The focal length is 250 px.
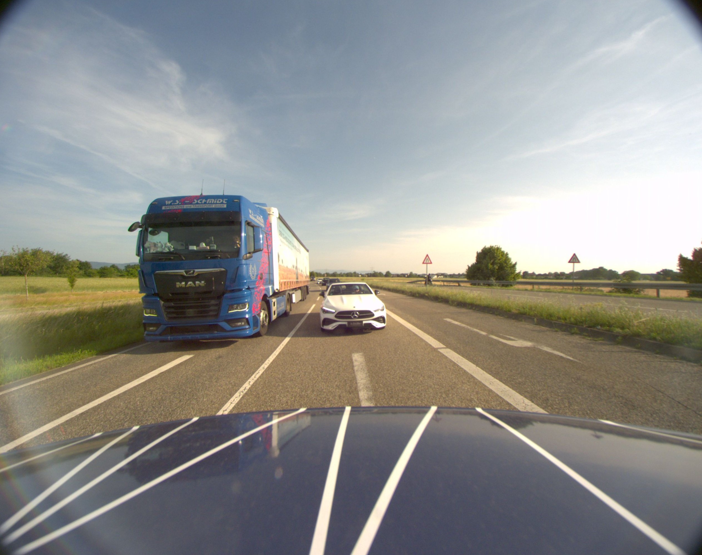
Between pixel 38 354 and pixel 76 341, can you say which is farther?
pixel 76 341

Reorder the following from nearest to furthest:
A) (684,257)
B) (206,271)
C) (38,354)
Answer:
1. (206,271)
2. (38,354)
3. (684,257)

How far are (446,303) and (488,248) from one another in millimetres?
23882

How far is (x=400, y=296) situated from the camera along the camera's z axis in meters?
20.1

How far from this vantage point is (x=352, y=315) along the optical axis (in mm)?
6505

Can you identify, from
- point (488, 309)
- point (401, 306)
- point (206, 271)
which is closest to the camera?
point (206, 271)

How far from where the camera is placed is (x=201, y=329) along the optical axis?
5.51 metres

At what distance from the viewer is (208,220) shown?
18.8ft

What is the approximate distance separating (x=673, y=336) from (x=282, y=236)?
10538 millimetres

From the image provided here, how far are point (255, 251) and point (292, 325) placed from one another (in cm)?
396

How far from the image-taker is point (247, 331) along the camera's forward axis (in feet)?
19.0

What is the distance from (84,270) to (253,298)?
4373 centimetres

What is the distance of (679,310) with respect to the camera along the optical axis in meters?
9.64

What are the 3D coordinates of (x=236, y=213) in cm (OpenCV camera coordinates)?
(-268, -148, 591)

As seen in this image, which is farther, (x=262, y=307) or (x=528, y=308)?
(x=528, y=308)

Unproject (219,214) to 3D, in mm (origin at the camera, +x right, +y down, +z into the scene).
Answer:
(-3008, -1425, 5761)

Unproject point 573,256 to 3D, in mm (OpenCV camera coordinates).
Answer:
(16152, -1480, 18610)

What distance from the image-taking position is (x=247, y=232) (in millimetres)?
5930

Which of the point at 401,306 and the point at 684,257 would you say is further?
the point at 684,257

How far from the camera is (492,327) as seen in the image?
790 centimetres

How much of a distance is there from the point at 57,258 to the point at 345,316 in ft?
96.4

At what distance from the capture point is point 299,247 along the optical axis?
15.2m

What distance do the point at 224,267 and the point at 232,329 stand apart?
1395 millimetres
